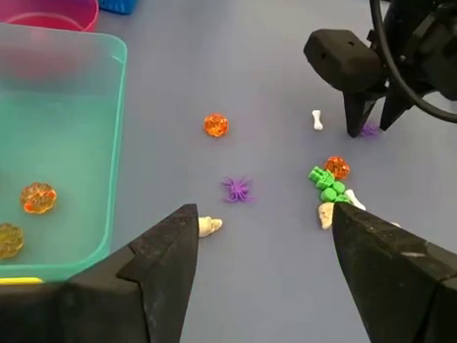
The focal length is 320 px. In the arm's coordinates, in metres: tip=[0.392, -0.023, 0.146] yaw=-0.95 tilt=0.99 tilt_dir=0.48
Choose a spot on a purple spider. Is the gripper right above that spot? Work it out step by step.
Purple spider: pixel (238, 185)
Going straight down, the gripper lands at: (204, 311)
Offset right in the image ~ 0.022 m
Offset up in the image ~ 0.103 m
Image right, in the arm's axes = (cos(yaw), sin(yaw)) = (cos(-0.95), sin(-0.95)) = (0.582, -0.813)
Image up, in the arm's axes = (-sin(yaw), cos(yaw)) = (0.813, 0.582)
Move = offset right * image right + offset up * image up = 0.022 * (0.582, -0.813) + 0.103 * (0.813, 0.582) = (0.097, 0.042) m
Target = tip + move = (0.392, -0.023) + (0.097, 0.042) = (0.489, 0.019) m
Distance to move = sqrt(0.097**2 + 0.042**2) = 0.106 m
Lined up (within 0.02 m)? 0.106 >= 0.02, so no
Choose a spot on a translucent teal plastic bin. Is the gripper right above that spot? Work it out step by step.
Translucent teal plastic bin: pixel (22, 84)
Going straight down, the gripper lands at: (204, 311)
Offset right in the image ~ -0.178 m
Offset up in the image ~ 0.177 m
Image right, in the arm's axes = (cos(yaw), sin(yaw)) = (cos(-0.95), sin(-0.95)) = (0.582, -0.813)
Image up, in the arm's axes = (-sin(yaw), cos(yaw)) = (0.813, 0.582)
Move = offset right * image right + offset up * image up = -0.178 * (0.582, -0.813) + 0.177 * (0.813, 0.582) = (0.040, 0.248) m
Target = tip + move = (0.392, -0.023) + (0.040, 0.248) = (0.432, 0.225) m
Distance to move = sqrt(0.040**2 + 0.248**2) = 0.251 m
Lined up (within 0.02 m)? 0.251 >= 0.02, so no
